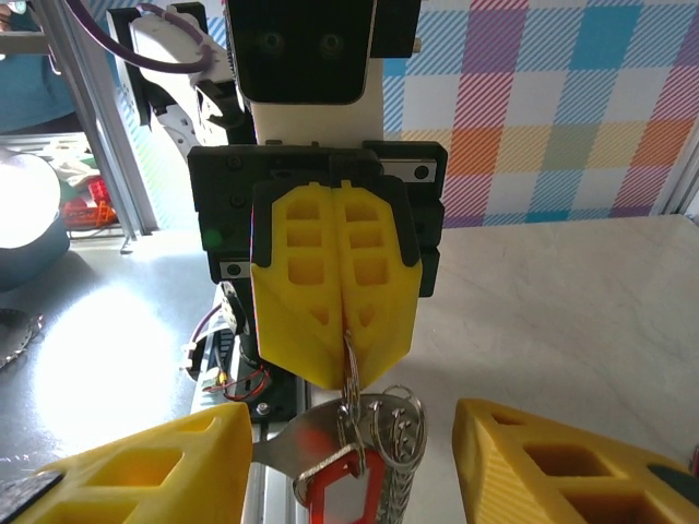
1. how much to nudge the hand left or right for the red tag at (341, 499)
left 0.2 cm
2. In the wrist cam, what up/down offset separates the end effector's pointing axis from the red tag at (341, 499)?
down 2.5 cm
